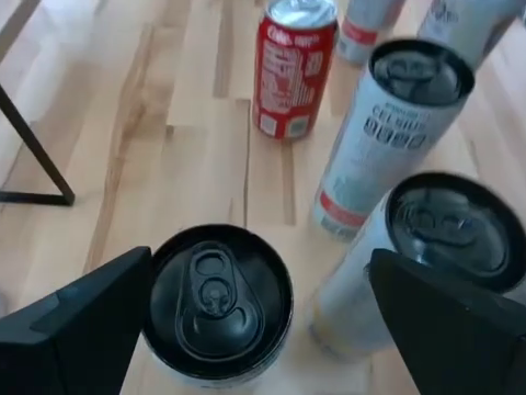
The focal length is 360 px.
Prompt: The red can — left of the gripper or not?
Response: no

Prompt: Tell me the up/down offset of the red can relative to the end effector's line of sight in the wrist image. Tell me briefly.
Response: Go 0.060 meters up.

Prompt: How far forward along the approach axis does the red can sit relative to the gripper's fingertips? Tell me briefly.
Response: Roughly 0.205 meters.

